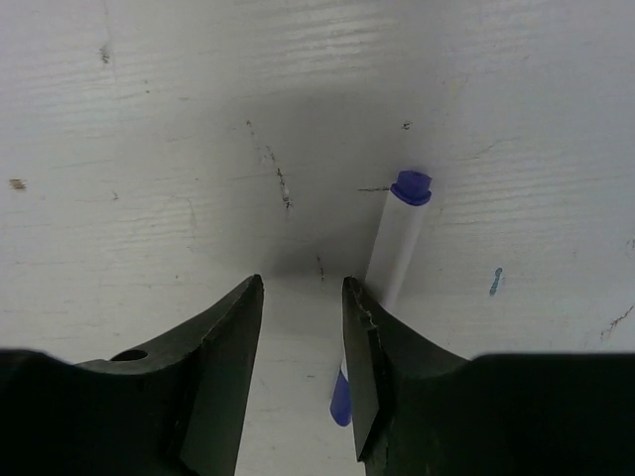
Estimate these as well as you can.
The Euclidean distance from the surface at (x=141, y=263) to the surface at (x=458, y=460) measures 15 cm.
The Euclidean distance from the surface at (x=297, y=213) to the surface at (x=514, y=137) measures 7 cm.
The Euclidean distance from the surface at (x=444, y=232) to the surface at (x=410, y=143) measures 3 cm.
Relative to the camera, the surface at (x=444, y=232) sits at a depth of 13 cm.
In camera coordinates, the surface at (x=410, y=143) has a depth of 12 cm.
